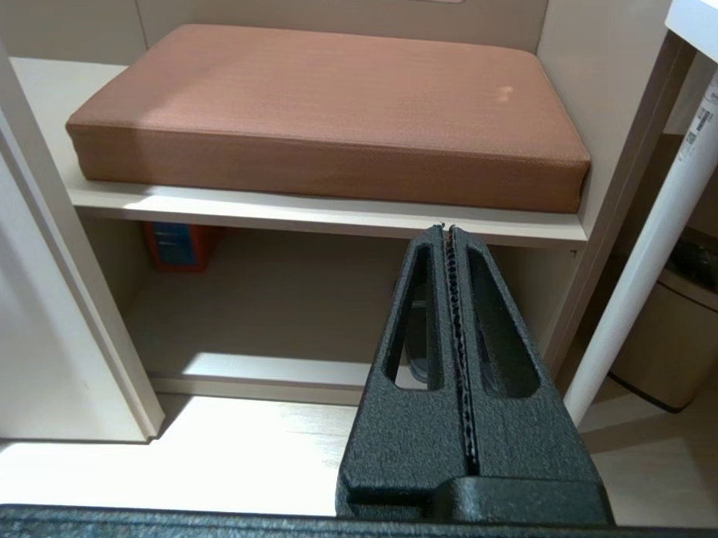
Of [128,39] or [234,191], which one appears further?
[128,39]

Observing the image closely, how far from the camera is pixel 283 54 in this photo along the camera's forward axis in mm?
840

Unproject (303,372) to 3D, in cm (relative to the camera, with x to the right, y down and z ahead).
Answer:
(-10.0, 18.7, 90.9)

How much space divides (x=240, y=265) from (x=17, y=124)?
0.60 meters

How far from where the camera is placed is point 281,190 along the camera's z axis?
0.69m

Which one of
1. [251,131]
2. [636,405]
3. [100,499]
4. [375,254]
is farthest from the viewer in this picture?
[375,254]

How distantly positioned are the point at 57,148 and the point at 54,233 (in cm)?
23.2

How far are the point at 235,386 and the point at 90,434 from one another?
236 millimetres

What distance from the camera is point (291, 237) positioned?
3.817 ft

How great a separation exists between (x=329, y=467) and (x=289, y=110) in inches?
22.48

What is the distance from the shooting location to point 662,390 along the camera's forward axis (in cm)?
88.4

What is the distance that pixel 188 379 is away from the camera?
0.91 m

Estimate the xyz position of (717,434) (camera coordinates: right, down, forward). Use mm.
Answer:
(667, 308, 868)

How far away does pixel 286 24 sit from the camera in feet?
3.13

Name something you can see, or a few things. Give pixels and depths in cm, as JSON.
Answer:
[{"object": "waste bin", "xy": [693, 328], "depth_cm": 78.0}]

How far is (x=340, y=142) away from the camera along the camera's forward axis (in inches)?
25.04

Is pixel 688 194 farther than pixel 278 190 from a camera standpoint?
No

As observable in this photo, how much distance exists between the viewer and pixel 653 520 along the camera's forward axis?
766 mm
